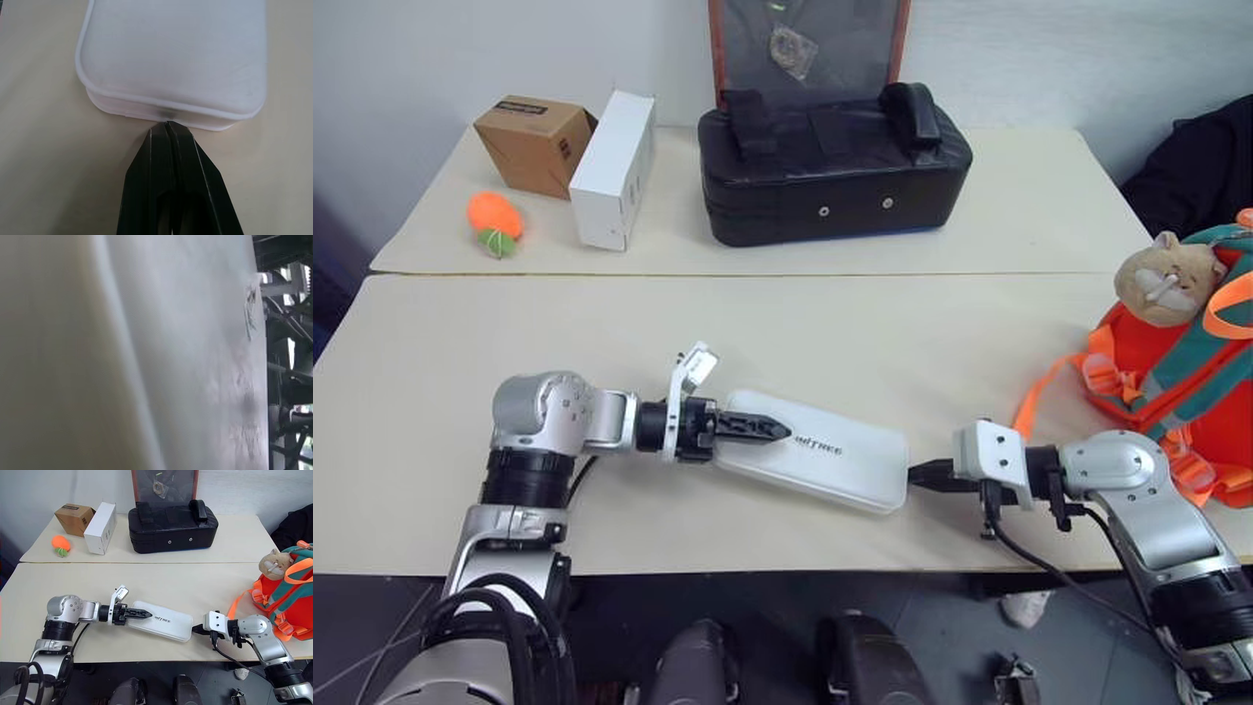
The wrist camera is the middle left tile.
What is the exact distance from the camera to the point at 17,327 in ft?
0.17

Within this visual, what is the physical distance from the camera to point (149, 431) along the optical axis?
56mm

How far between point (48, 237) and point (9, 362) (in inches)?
0.66

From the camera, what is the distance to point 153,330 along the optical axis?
0.203 ft

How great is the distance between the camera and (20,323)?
0.173 feet

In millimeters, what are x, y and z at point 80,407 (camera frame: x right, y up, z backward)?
(-10, -7, -54)

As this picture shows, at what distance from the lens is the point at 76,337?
0.05 m

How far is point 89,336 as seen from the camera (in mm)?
51

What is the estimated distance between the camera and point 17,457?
0.06 metres

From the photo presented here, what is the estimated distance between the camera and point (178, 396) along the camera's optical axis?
2.70 inches

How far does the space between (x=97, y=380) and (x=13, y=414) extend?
0.044 ft

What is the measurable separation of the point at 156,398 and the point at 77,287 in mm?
19

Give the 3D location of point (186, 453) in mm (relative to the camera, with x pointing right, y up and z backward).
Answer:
(5, -17, -70)

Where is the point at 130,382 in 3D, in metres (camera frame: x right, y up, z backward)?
(-0.003, -0.004, -0.053)

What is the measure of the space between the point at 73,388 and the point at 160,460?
16 mm

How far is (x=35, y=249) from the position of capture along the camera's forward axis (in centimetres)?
5.2
